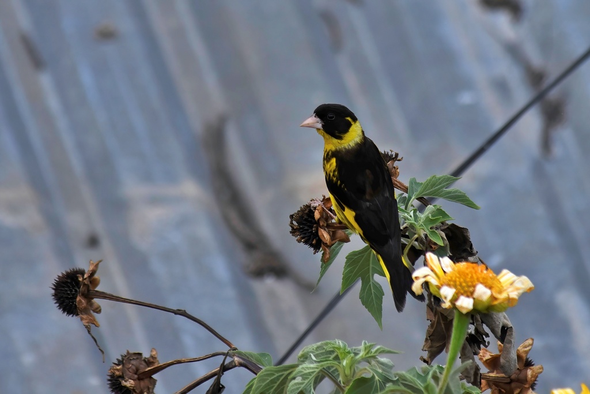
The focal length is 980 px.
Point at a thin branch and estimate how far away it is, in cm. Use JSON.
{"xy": [162, 309], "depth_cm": 48.5}
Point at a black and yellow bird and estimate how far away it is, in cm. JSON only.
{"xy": [363, 191], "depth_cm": 61.1}
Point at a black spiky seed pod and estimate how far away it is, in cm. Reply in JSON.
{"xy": [67, 291], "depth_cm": 52.6}
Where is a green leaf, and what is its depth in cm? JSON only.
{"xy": [368, 283], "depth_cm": 52.3}
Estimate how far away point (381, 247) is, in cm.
54.9
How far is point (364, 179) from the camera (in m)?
0.617
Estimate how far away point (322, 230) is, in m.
0.490
